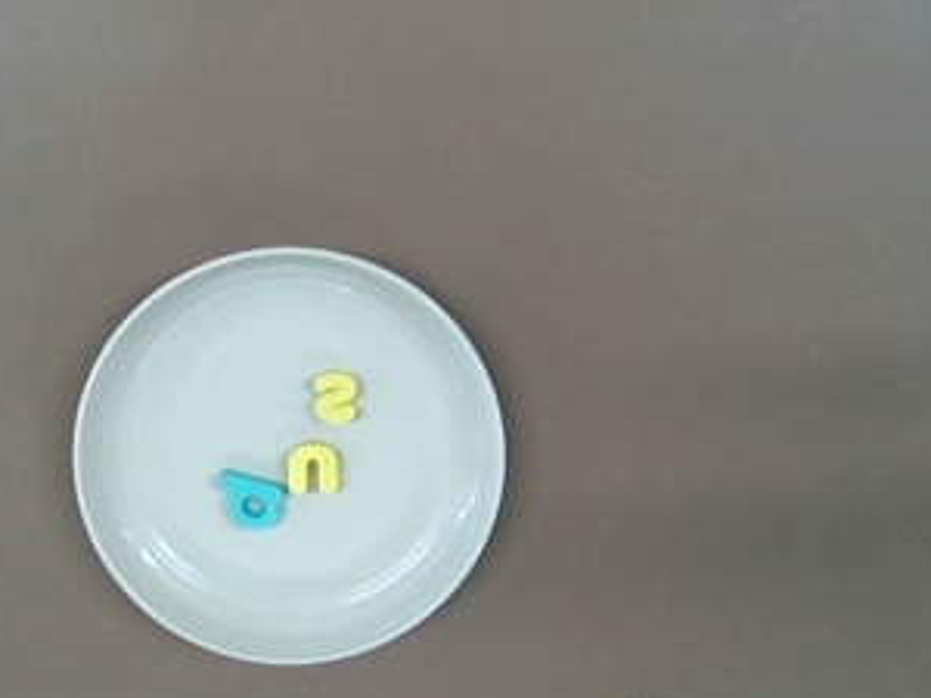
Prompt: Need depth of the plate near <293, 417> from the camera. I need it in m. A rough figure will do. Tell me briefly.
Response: The plate near <293, 417> lies at roughly 0.57 m from the camera.

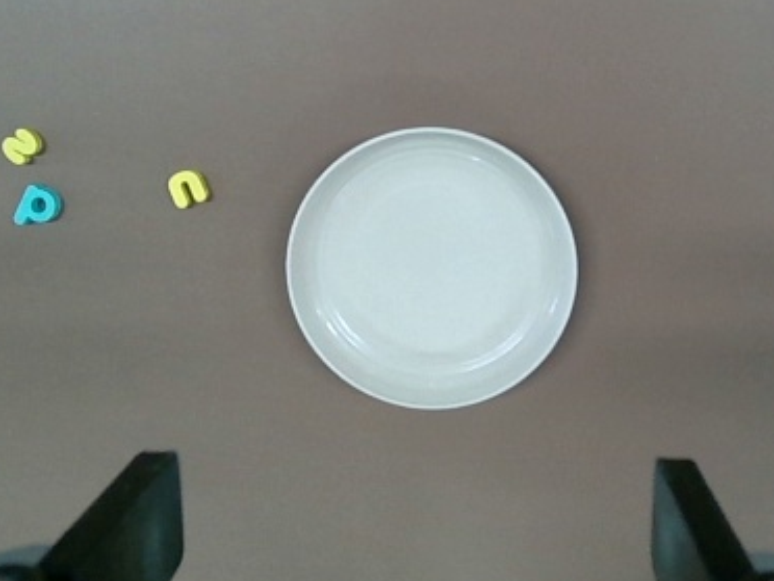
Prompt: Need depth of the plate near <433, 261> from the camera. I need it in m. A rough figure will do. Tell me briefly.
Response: The plate near <433, 261> lies at roughly 0.57 m from the camera.

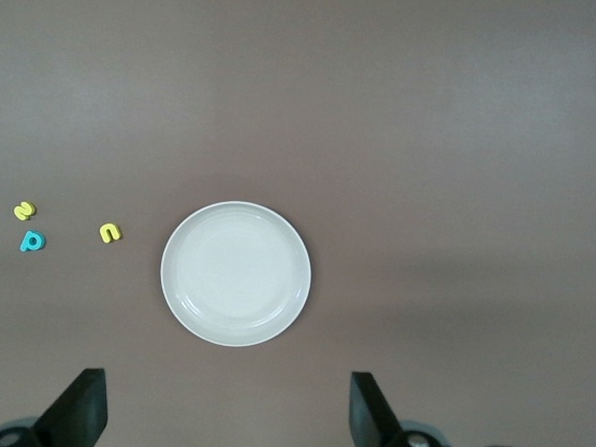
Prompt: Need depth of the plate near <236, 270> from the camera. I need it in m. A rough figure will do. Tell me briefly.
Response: The plate near <236, 270> lies at roughly 0.57 m from the camera.

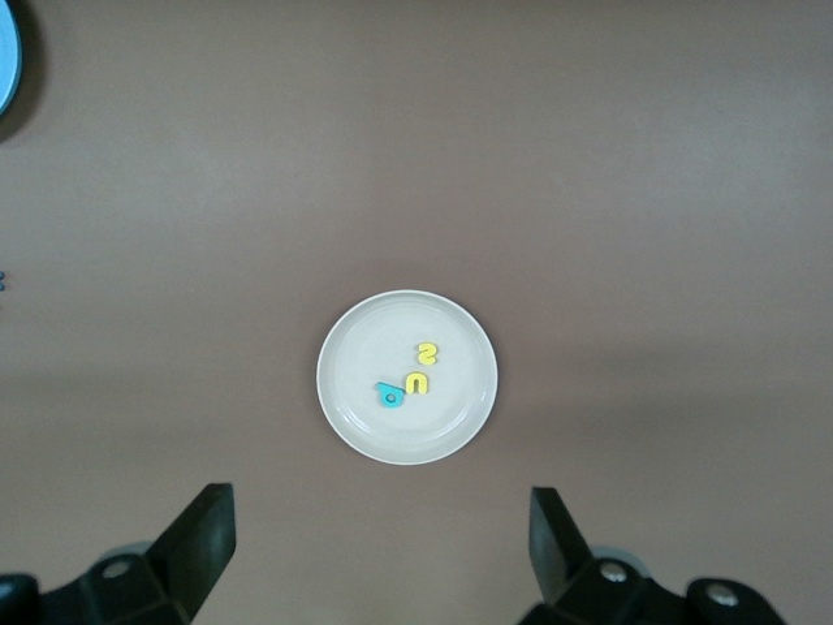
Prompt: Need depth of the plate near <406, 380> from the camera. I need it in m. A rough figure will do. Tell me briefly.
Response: The plate near <406, 380> lies at roughly 0.57 m from the camera.

